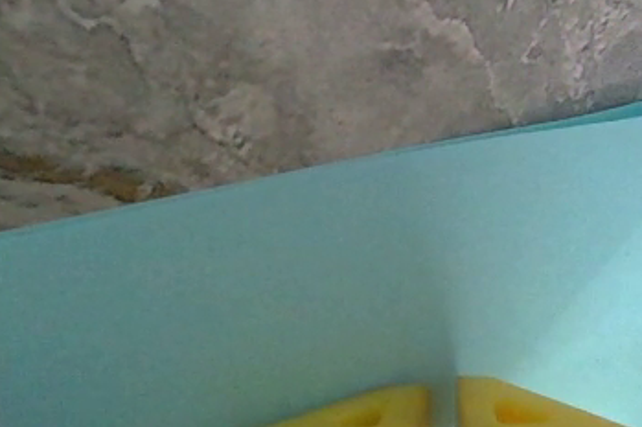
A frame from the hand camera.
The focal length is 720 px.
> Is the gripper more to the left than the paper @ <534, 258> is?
Yes
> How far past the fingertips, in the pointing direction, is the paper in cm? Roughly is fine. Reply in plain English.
The forward distance from the fingertips along the tool axis to the paper is 1 cm.
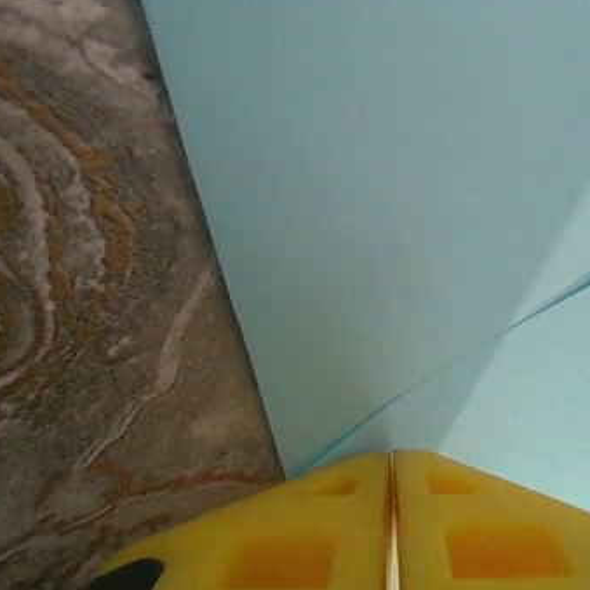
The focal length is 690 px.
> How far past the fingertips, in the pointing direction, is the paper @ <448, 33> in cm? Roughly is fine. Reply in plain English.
The forward distance from the fingertips along the tool axis to the paper @ <448, 33> is 2 cm.
